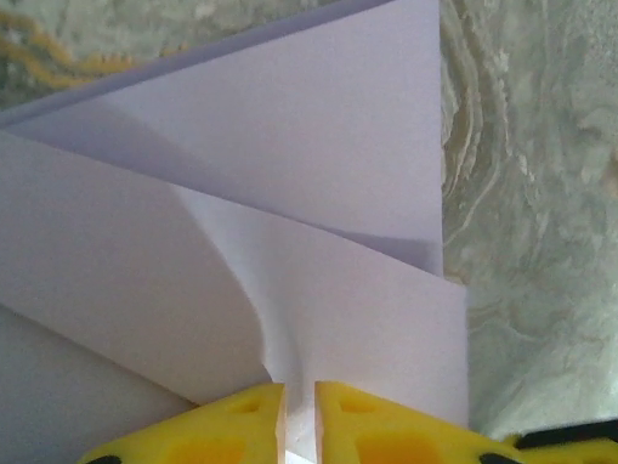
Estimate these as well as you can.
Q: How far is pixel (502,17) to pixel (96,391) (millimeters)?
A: About 110 millimetres.
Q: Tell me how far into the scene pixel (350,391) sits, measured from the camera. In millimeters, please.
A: About 83 millimetres.
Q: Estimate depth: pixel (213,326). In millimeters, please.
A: About 76 millimetres.
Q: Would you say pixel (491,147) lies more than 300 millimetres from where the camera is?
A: No.
